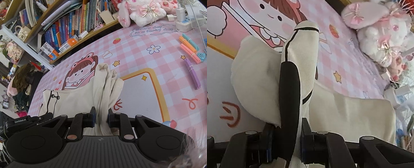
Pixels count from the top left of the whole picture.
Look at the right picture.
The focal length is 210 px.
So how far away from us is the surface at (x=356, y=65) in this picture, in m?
Roughly 0.505 m from the viewpoint.
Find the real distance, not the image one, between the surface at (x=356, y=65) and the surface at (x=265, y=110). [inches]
Somewhere around 16.2 in.
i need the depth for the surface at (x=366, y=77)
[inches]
20.8 in.
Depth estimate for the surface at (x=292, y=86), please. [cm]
Estimated at 12.8 cm.
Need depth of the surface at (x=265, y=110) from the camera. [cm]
The depth is 12.3 cm.
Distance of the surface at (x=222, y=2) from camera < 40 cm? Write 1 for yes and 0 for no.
1
